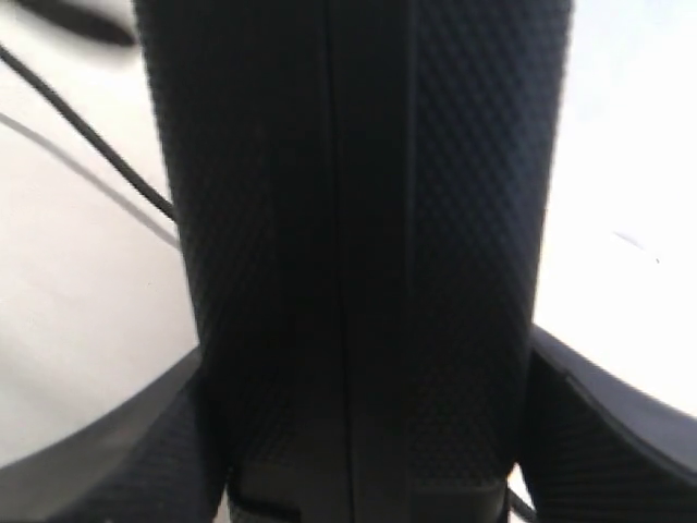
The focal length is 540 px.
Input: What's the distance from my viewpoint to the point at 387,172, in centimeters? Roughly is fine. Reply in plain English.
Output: Estimated at 7 cm.
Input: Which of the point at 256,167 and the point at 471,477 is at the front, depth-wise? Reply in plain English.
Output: The point at 256,167, I think.
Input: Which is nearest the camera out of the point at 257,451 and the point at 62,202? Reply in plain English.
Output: The point at 257,451.
